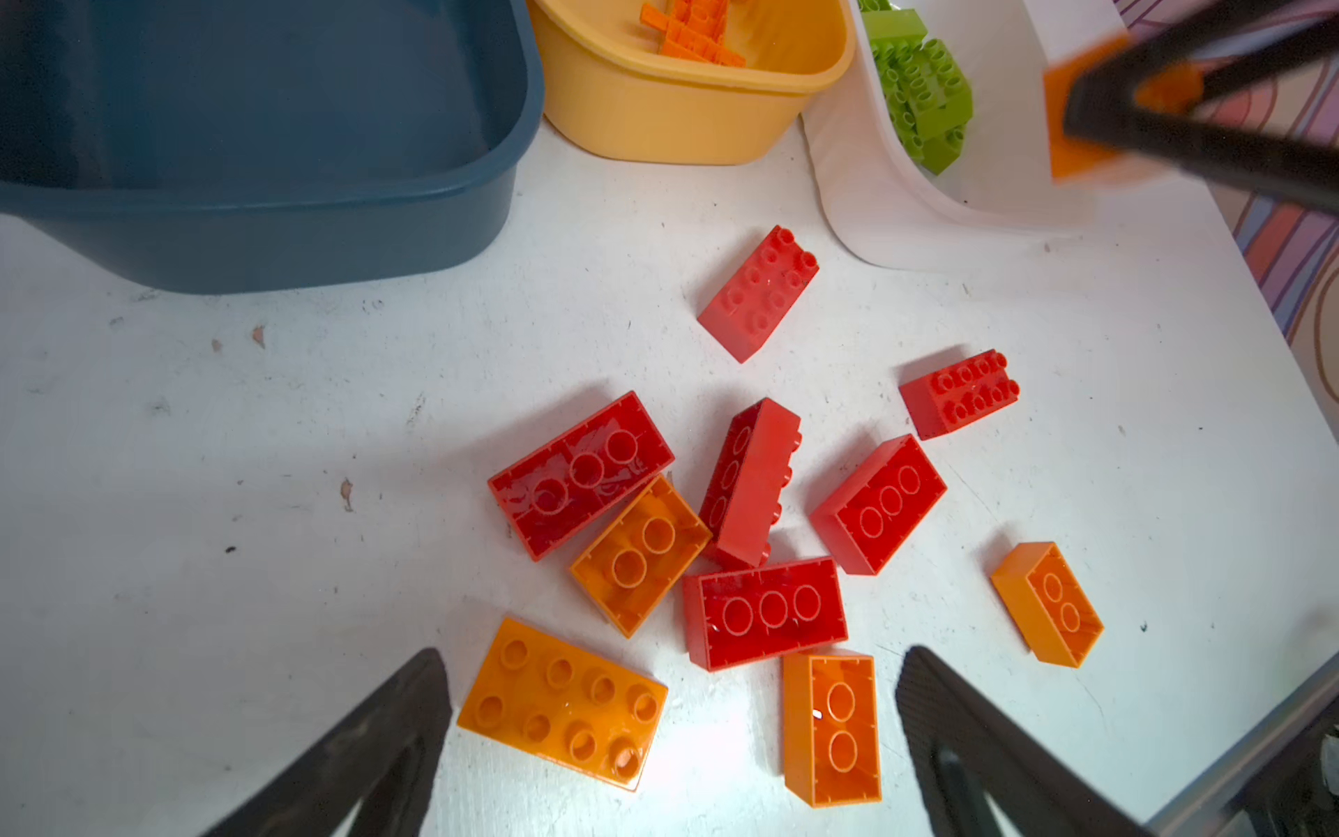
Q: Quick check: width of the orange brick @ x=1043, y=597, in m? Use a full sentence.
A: The real-world width of the orange brick @ x=1043, y=597 is close to 0.039 metres.
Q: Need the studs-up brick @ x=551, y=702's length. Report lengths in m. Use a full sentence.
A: End to end, the studs-up brick @ x=551, y=702 spans about 0.063 metres.
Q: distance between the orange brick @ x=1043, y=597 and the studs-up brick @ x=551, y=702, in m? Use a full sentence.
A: The orange brick @ x=1043, y=597 and the studs-up brick @ x=551, y=702 sit about 0.244 metres from each other.
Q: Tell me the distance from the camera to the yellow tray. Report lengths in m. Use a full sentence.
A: The camera is separated from the yellow tray by 0.204 metres.
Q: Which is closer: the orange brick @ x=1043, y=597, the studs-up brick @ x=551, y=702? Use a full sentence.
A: In this photo, of the orange brick @ x=1043, y=597 and the studs-up brick @ x=551, y=702, the one closer to the camera is the studs-up brick.
